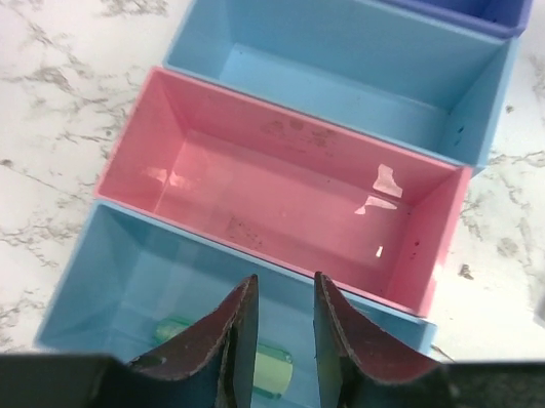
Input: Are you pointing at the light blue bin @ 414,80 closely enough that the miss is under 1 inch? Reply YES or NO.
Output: NO
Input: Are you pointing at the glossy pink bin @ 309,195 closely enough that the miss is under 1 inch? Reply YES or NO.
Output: NO
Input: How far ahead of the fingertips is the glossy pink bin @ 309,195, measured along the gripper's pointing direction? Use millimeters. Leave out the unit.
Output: 105
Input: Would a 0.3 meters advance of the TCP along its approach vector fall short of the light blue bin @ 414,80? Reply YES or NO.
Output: NO
